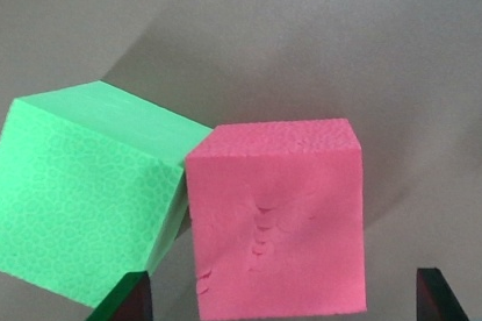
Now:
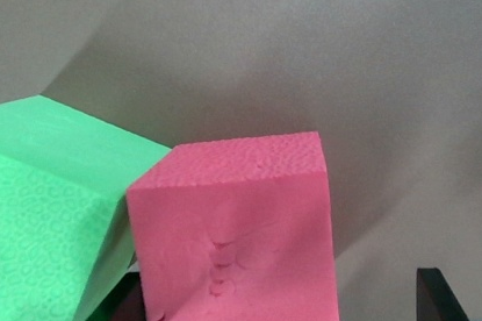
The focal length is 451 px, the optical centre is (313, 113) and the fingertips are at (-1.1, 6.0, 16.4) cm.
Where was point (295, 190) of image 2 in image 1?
[332, 164]
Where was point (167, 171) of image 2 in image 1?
[218, 144]
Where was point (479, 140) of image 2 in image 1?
out of view
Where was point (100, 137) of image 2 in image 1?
[157, 118]
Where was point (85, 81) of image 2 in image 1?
[140, 69]
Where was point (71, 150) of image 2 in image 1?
[137, 127]
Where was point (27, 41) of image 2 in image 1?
[90, 32]
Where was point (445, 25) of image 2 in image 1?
[468, 20]
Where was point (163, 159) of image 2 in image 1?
[209, 136]
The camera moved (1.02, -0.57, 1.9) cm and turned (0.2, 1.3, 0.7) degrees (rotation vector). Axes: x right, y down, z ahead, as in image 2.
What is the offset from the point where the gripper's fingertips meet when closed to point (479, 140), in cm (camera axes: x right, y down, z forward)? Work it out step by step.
Same point in image 1: out of view, so can't triangulate
Estimated depth: about 19.3 cm
Right of the camera = (x - centre x) * depth / focal length = (479 - 313) * 19.3 / 451 = 7.1 cm
Down from the camera = (y - centre y) * depth / focal length = (140 - 113) * 19.3 / 451 = 1.2 cm
Offset = (right, down, depth) - fingertips = (7.1, 1.2, 19.3) - (-1.1, 6.0, 16.4) = (8.2, -4.8, 2.9) cm
If I closed now, would that point be between the fingertips? no
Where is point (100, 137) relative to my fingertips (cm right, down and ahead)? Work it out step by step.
Same point in image 1: (157, 118)
Lens distortion: small
Corrected for the turn = (157, 118) rotated by (-0.2, -1.3, -0.7) degrees = (146, 122)
Disparity in x = 146 - 100 = 46 px
Pixels from centre = 146 - 313 = -167 px
Depth = (focal length * move right - pixels from centre * move ahead) / disparity = (451 * 1.02 - (-167) * 1.9) / 46 = (460.02 - (-317.3)) / 46 = 777.32 / 46 = 16.9 cm
Right of the camera = (x - centre x) * depth / focal length = (100 - 313) * 16.9 / 451 = -8.0 cm
Down from the camera = (y - centre y) * depth / focal length = (137 - 113) * 16.9 / 451 = 0.9 cm
Offset = (right, down, depth) - fingertips = (-8.0, 0.9, 16.9) - (-1.1, 6.0, 16.4) = (-6.9, -5.1, 0.5) cm
If I closed now, would that point be between the fingertips? no
